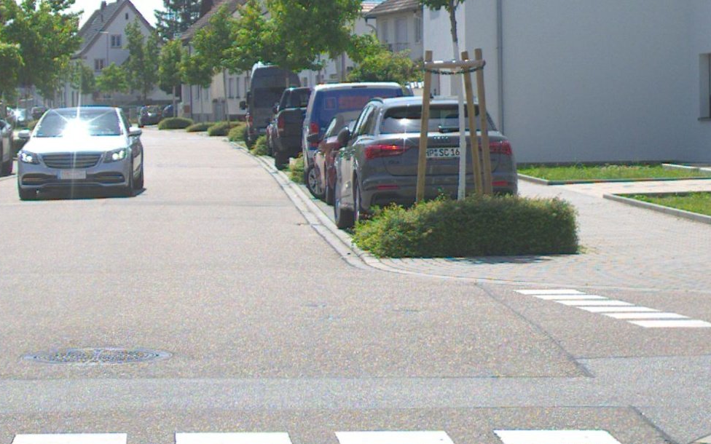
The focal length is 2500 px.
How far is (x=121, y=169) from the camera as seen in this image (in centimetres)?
4143

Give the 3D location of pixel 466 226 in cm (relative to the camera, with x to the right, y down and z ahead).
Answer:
(107, 4, 2405)

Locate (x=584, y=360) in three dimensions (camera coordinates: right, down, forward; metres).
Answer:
(1.28, 0.77, 14.01)

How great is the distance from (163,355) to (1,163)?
39266 millimetres

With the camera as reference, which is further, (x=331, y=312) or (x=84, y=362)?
(x=331, y=312)

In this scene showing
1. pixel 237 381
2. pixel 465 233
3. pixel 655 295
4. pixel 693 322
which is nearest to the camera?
pixel 237 381

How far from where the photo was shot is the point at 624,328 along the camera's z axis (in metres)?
15.7

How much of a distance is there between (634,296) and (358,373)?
5708mm

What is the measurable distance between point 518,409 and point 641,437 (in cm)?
106

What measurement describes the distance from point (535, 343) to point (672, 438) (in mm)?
3699

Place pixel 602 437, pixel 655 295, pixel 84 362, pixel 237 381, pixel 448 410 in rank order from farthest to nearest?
pixel 655 295 → pixel 84 362 → pixel 237 381 → pixel 448 410 → pixel 602 437

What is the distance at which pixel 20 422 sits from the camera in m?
11.4

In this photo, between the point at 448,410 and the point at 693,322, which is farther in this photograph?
the point at 693,322

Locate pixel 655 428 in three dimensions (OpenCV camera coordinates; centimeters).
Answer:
(136, 93, 1135)

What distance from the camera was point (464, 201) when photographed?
2453cm

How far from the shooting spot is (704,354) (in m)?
14.3

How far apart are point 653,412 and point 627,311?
17.2ft

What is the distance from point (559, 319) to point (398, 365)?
2844mm

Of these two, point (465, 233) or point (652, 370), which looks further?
point (465, 233)

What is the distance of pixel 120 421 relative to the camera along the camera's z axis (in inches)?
448

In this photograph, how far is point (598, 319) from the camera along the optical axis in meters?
16.2

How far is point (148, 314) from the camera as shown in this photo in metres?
16.9

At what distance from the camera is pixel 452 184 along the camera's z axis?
27.4 metres
